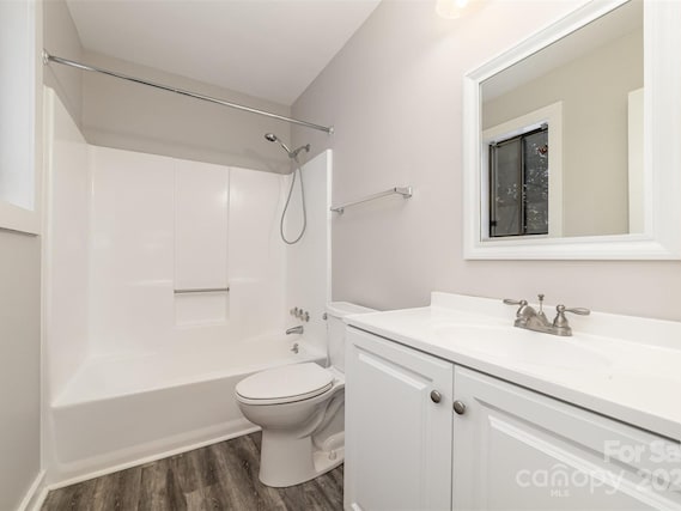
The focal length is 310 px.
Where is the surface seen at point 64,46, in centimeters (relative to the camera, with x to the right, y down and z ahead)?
(-155, -118, 176)

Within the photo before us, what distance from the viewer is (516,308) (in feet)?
3.42

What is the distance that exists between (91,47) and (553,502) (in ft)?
10.6

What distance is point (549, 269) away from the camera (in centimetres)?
96

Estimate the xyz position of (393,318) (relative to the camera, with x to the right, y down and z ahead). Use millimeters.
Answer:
(190, 228, 1108)

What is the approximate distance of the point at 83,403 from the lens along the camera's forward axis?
151 centimetres

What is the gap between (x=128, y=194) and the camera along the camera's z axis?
2.26 m

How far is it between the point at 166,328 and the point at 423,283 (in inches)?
78.0

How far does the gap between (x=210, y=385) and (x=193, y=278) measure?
990mm

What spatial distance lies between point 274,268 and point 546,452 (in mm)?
2447

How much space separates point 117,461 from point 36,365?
2.01ft

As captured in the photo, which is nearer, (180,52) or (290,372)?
(290,372)

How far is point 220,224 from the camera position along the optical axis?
257cm

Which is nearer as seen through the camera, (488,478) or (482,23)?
(488,478)

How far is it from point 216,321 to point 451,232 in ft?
6.78

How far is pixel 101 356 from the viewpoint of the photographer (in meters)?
2.13

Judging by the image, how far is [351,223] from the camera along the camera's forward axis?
1939 mm

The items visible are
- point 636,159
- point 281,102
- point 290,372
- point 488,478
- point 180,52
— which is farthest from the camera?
point 281,102

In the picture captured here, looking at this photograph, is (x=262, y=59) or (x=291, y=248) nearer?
(x=262, y=59)

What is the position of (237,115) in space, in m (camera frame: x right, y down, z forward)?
(-0.89, -1.21, 2.68)

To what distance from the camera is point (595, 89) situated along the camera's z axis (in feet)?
2.96

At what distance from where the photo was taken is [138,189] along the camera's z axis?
7.50 feet

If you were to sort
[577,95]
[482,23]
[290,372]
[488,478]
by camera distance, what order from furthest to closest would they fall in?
[290,372], [482,23], [577,95], [488,478]
